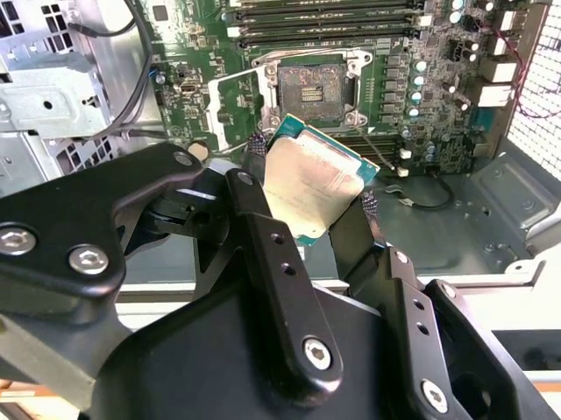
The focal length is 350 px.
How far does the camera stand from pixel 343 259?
14.0cm

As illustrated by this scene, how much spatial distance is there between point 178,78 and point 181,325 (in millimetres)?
288

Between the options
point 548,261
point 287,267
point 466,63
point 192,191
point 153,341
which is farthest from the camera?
point 466,63

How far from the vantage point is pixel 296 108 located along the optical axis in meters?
0.319

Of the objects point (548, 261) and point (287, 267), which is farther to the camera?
point (548, 261)

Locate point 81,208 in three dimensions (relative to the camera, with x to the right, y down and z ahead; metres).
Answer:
(-0.041, 0.000, 0.073)

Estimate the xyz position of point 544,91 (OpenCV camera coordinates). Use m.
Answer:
(0.190, -0.084, 0.246)

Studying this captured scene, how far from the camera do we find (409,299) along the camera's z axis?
0.302 ft

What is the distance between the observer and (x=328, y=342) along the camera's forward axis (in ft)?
0.216

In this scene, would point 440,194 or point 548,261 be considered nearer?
point 548,261

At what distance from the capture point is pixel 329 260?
0.264 m

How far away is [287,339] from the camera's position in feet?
0.204

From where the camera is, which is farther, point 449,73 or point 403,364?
point 449,73

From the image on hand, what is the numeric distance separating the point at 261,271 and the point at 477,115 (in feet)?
1.050

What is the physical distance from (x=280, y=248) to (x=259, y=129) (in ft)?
0.873

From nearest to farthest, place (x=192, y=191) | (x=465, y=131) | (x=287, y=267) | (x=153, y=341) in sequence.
(x=153, y=341), (x=287, y=267), (x=192, y=191), (x=465, y=131)

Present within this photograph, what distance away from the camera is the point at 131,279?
252mm

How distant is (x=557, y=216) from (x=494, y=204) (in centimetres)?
5.1

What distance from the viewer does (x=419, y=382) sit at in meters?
0.067

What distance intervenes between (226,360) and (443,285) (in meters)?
0.080

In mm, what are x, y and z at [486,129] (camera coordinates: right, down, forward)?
(190, -73, 317)

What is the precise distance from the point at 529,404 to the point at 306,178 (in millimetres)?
96

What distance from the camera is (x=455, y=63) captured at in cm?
29.4
